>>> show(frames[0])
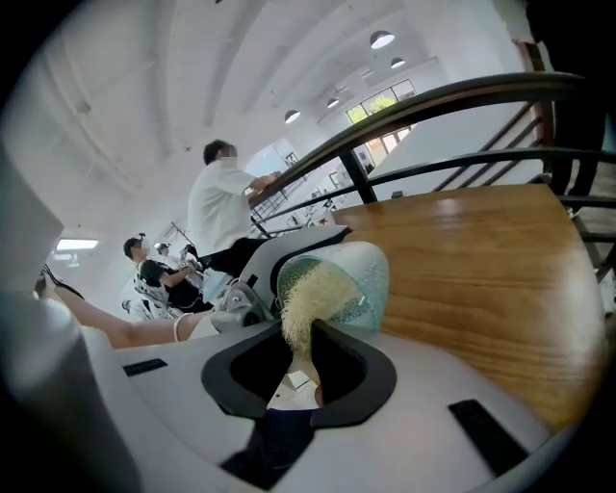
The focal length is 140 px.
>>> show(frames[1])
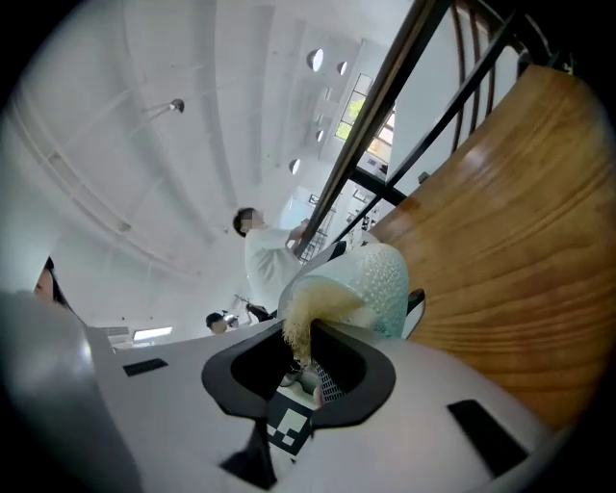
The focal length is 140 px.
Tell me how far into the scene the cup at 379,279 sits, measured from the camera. 0.10 metres.
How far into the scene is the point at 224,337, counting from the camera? 0.07 metres.
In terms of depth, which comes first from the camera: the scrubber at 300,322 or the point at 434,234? The scrubber at 300,322.
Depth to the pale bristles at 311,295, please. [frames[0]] 0.10 metres.
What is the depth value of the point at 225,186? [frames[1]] 3.43 metres.
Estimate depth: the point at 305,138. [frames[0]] 4.37 metres.
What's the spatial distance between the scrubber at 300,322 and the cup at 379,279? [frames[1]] 0.06 metres.
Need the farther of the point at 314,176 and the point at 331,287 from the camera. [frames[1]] The point at 314,176.
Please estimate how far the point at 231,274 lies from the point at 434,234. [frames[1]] 4.18 metres.
